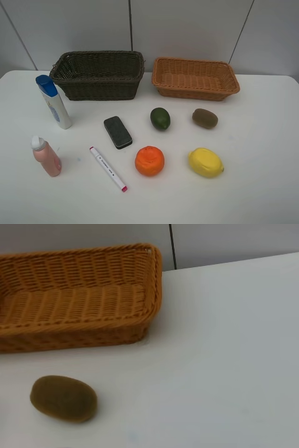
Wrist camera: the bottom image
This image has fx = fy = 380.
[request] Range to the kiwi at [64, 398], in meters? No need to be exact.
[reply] 0.43
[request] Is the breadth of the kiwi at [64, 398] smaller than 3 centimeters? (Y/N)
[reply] N
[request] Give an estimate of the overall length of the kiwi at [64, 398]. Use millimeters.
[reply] 76
